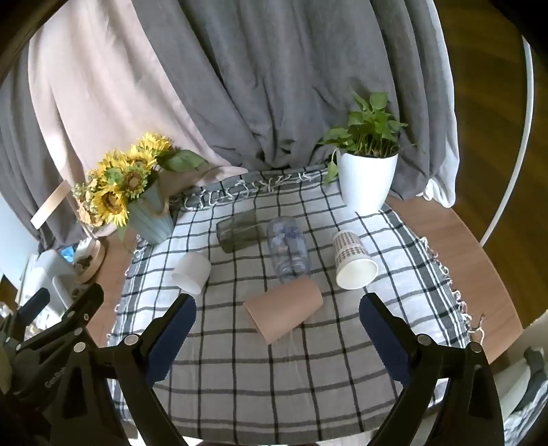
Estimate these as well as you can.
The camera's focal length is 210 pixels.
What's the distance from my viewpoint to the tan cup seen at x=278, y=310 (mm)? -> Estimated at 279mm.
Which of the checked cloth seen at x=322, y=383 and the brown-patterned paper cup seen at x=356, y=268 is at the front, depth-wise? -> The checked cloth is closer.
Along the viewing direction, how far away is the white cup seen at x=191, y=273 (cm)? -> Around 35.9cm.
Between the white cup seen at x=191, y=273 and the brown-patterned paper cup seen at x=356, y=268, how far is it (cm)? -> About 28.7cm.
